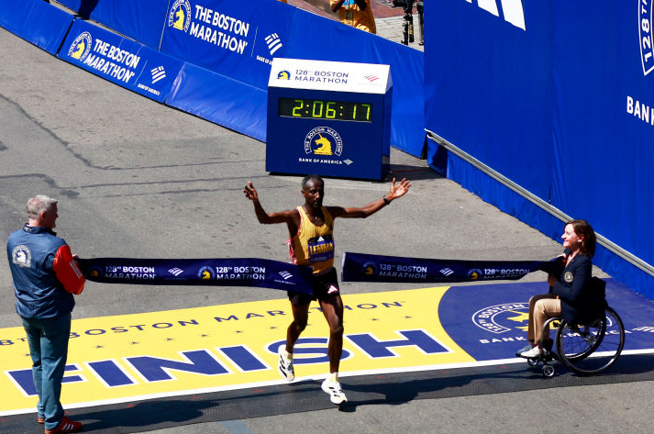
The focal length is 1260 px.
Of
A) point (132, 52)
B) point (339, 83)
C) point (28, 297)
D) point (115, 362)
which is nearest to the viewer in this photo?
point (28, 297)

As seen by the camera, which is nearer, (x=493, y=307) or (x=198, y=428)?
(x=198, y=428)

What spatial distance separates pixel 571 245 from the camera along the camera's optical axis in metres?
10.4

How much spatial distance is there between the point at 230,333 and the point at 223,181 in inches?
201

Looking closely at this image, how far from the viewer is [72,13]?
2417 centimetres

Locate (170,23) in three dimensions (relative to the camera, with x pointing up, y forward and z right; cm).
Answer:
(335, 2177, -271)

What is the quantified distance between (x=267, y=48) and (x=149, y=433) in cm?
1111

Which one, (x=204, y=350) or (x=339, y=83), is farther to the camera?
(x=339, y=83)

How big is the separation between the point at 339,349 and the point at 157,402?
1545 millimetres

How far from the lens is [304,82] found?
1685 centimetres

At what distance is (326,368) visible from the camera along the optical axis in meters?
10.9

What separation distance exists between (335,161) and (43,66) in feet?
23.9

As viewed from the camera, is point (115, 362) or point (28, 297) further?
point (115, 362)

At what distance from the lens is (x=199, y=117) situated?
19449mm

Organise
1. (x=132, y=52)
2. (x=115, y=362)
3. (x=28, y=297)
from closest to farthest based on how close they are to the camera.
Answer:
(x=28, y=297) < (x=115, y=362) < (x=132, y=52)

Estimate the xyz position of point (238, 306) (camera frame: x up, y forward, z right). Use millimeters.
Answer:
(-885, 12399, -866)

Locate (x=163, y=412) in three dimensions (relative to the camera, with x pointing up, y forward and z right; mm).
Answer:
(-1547, 9987, -1292)

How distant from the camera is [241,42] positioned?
66.7 feet

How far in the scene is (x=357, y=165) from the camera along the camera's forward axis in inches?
660

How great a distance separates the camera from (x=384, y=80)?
654 inches

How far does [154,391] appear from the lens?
10425 mm

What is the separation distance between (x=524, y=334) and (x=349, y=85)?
5908 millimetres

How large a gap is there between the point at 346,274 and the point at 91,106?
10.3 metres
